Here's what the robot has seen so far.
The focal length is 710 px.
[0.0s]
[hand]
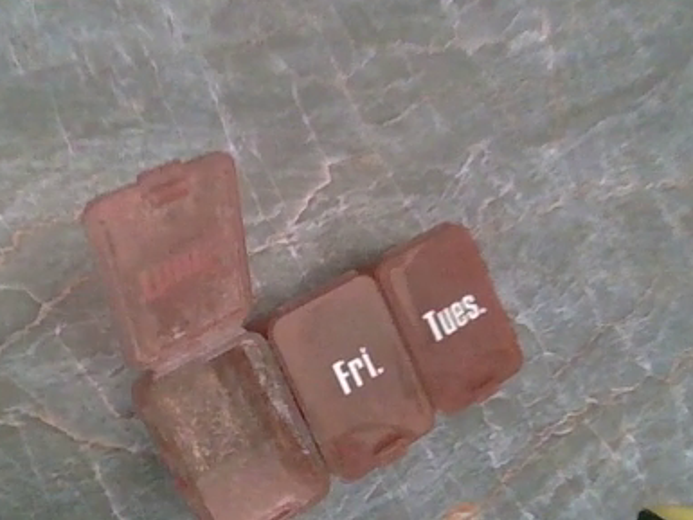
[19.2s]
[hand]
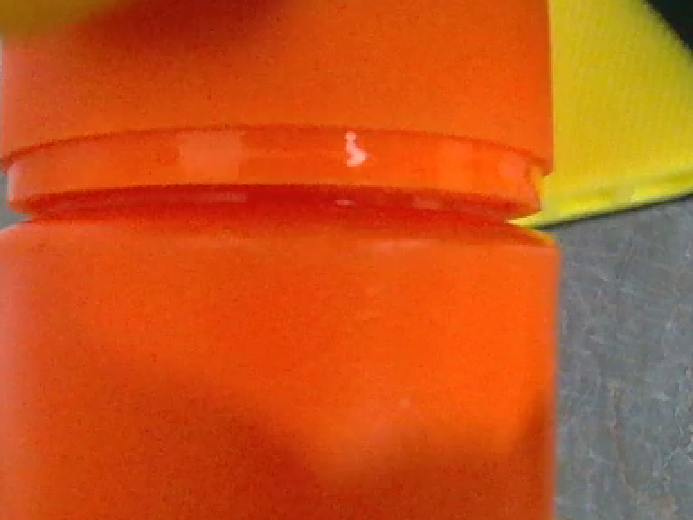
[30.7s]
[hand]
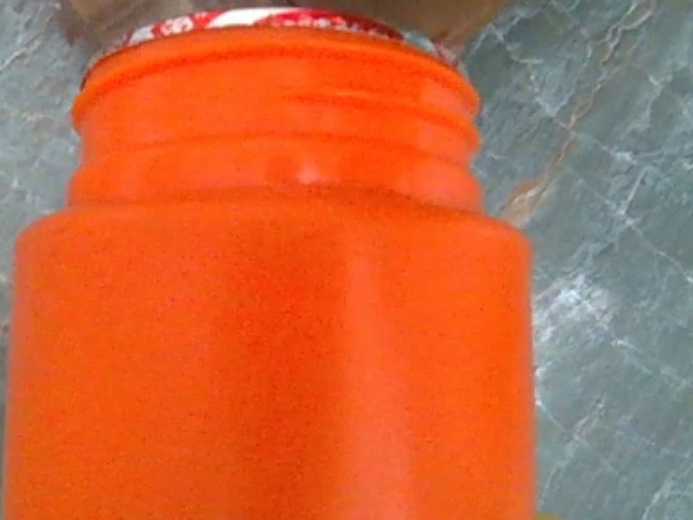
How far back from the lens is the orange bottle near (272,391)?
0.054 m.
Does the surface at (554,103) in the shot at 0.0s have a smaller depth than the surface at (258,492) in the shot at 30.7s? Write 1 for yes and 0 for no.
0
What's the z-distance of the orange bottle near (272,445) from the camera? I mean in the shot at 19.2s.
0.051 m.
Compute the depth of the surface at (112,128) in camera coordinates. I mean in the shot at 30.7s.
0.065 m.
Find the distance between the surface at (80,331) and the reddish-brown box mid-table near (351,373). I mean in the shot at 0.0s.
0.059 m.
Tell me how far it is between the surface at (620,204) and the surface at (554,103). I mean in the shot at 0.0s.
0.037 m.
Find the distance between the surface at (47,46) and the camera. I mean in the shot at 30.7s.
0.112 m.
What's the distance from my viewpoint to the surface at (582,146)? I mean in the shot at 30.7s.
0.141 m.
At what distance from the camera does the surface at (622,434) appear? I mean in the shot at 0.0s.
0.215 m.
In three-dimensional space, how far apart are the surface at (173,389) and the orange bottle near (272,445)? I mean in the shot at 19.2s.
0.008 m.
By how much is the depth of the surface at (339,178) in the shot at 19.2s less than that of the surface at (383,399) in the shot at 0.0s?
0.102 m.
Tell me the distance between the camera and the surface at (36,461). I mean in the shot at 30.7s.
0.057 m.
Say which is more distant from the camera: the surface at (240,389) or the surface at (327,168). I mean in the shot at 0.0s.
The surface at (327,168).
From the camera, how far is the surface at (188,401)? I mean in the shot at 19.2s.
0.050 m.
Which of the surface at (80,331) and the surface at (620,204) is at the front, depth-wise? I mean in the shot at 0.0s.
The surface at (80,331).
